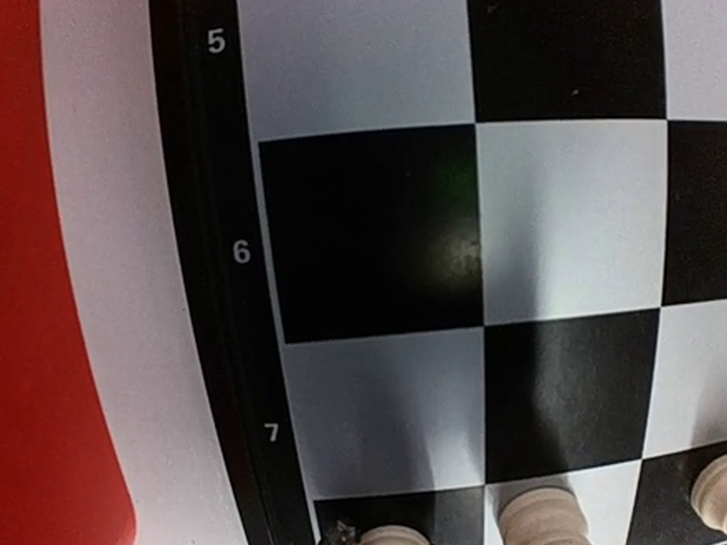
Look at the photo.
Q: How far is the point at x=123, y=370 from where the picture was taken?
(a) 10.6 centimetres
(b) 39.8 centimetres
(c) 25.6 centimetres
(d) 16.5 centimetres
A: (a) 10.6 centimetres
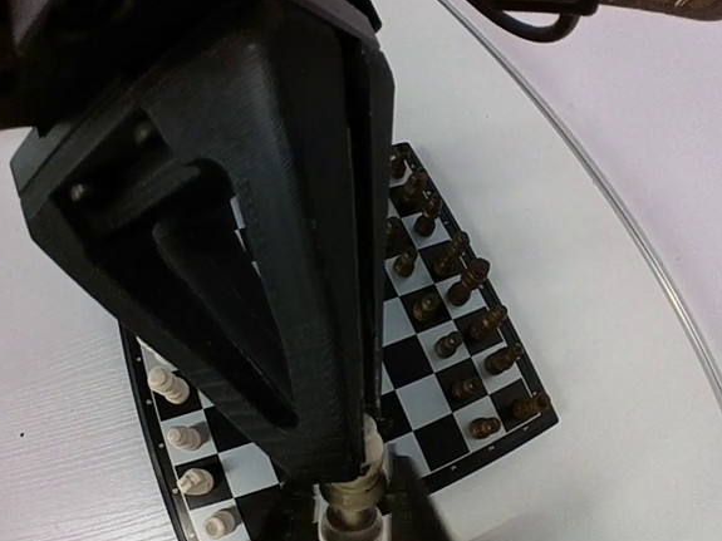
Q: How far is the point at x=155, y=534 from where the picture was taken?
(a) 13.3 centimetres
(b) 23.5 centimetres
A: (b) 23.5 centimetres
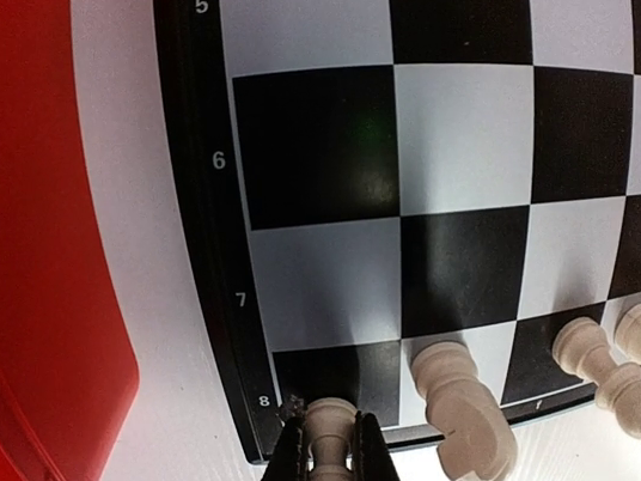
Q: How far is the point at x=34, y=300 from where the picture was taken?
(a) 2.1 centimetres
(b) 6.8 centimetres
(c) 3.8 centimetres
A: (b) 6.8 centimetres
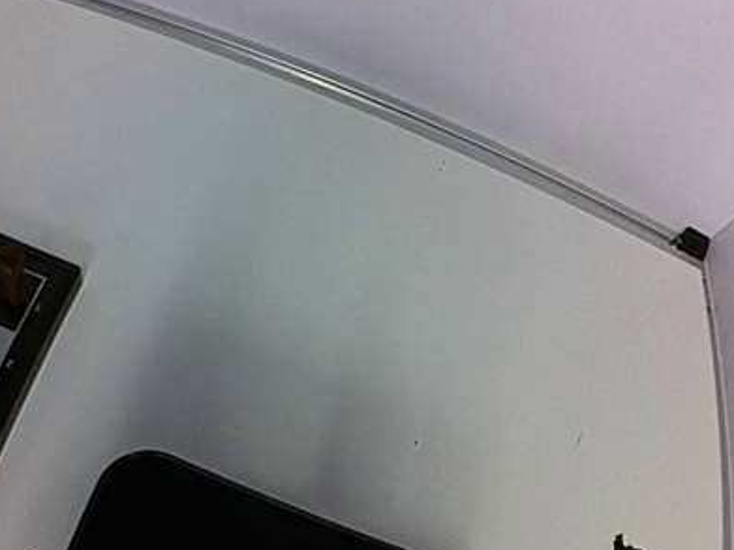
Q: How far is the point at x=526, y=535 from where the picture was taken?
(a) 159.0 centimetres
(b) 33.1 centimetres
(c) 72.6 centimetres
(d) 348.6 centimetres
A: (b) 33.1 centimetres
